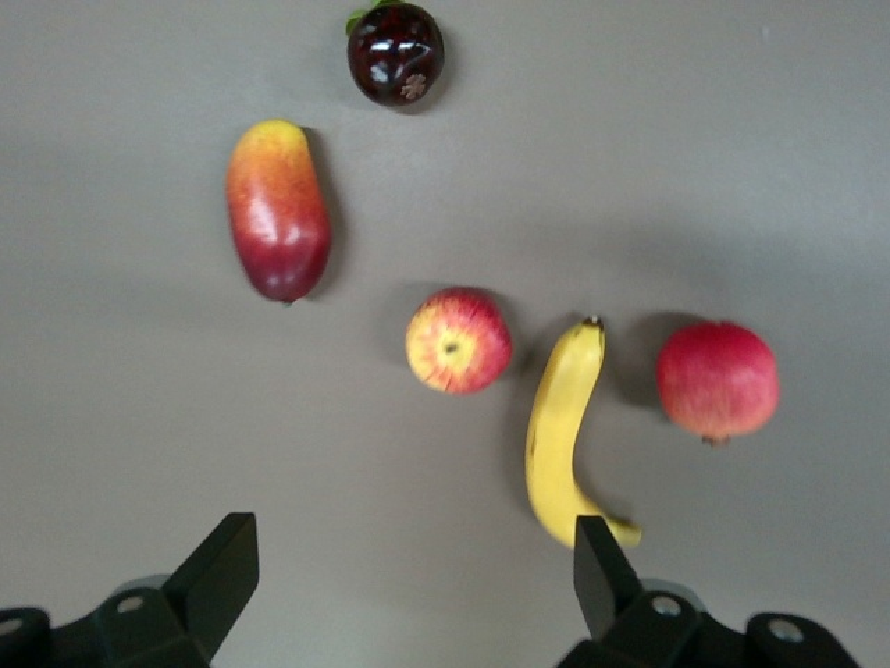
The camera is 0.40 metres above the table.
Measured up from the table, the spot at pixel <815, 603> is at 0.00 metres.
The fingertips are 0.26 metres off the table.
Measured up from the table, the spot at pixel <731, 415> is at 0.07 metres.
